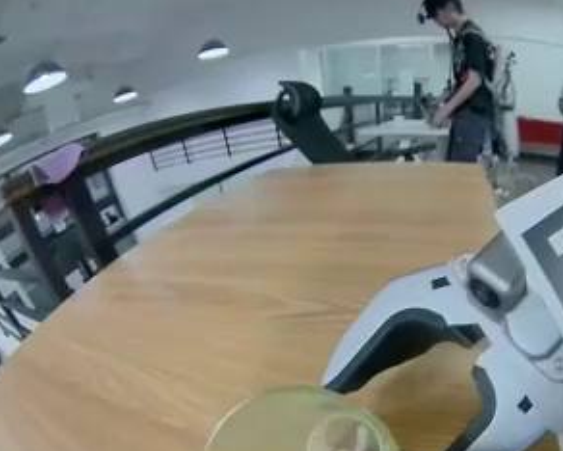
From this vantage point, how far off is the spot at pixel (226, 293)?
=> about 41.3cm
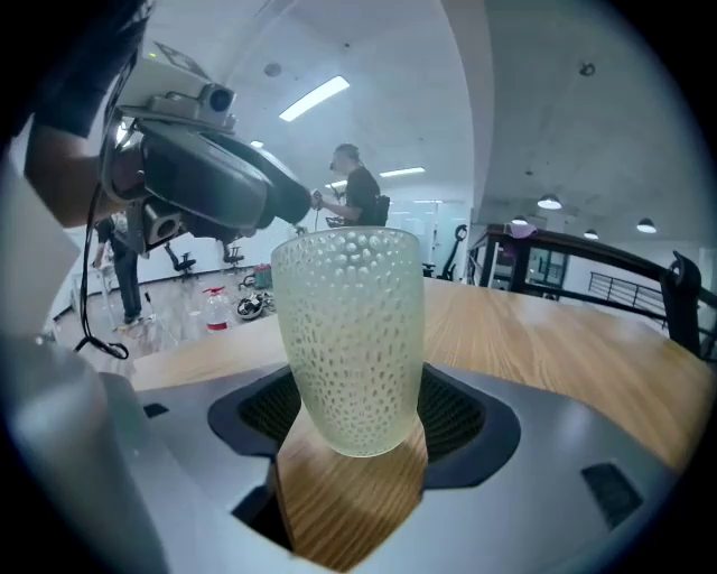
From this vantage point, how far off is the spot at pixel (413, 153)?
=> about 347.9cm
